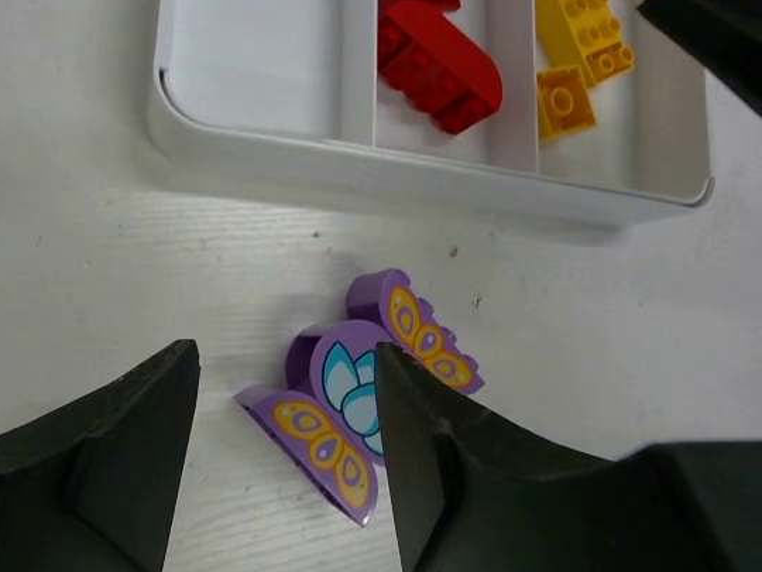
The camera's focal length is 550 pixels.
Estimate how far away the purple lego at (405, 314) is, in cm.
23.0
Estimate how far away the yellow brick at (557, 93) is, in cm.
26.3
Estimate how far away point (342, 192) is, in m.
0.247
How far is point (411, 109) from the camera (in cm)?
25.7
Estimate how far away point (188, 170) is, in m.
0.224
